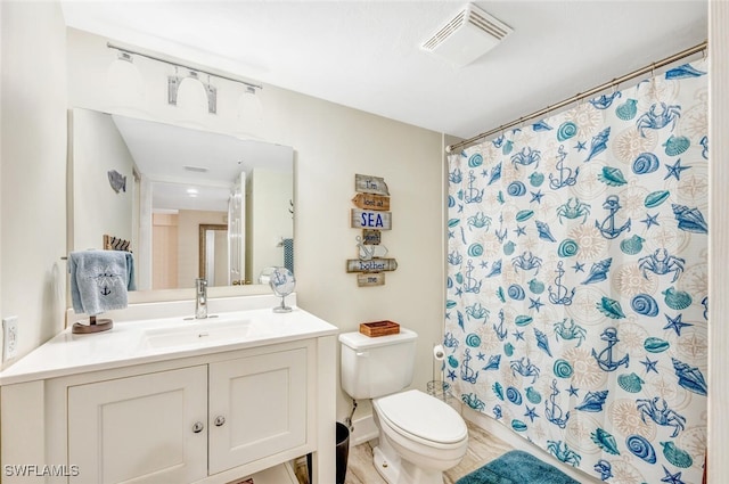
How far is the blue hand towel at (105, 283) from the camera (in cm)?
122.5
